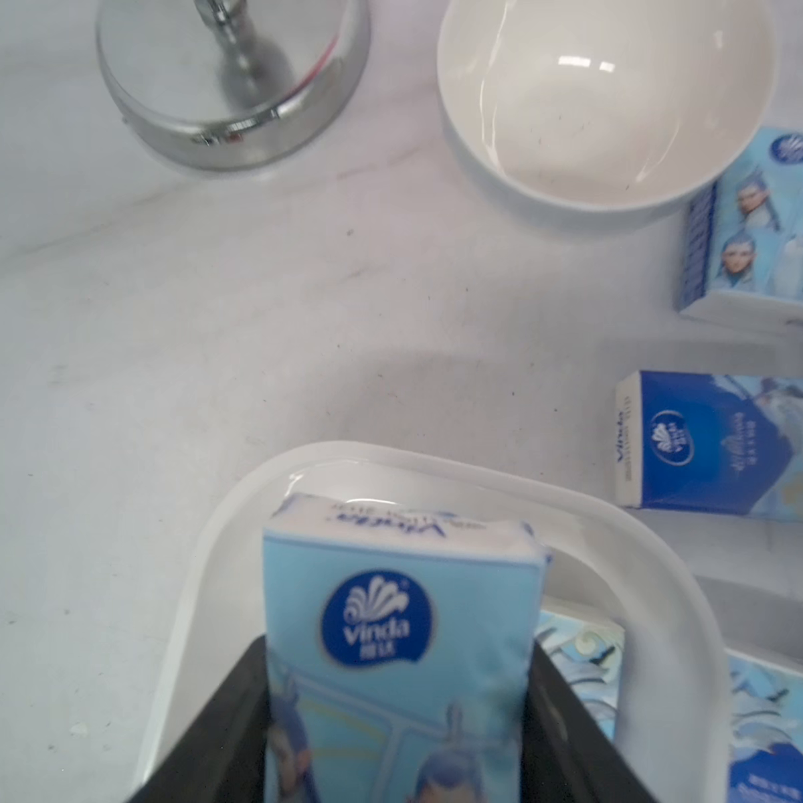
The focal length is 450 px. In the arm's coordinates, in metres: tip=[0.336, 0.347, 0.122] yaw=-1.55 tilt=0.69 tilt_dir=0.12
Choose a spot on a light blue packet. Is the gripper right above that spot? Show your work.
Light blue packet: at (394, 576)
Going straight down, the gripper lands at: (398, 658)
Error right in the picture: about 0.001 m
Error up in the picture: about 0.019 m
Picture right, in the arm's axes = (cos(yaw), sin(yaw)) = (cos(-1.55), sin(-1.55)) = (0.021, -1.000)
Picture up, in the arm's axes = (-sin(yaw), cos(yaw)) = (1.000, 0.021)
Move = error right * picture right + error up * picture up = 0.001 * (0.021, -1.000) + 0.019 * (1.000, 0.021) = (0.019, -0.001) m
Target = tip + move = (0.336, 0.347) + (0.019, -0.001) = (0.355, 0.346) m
Distance to move = sqrt(0.019^2 + (-0.001)^2) = 0.019 m
Lined up (within 0.02 m)? 0.019 < 0.02, so yes
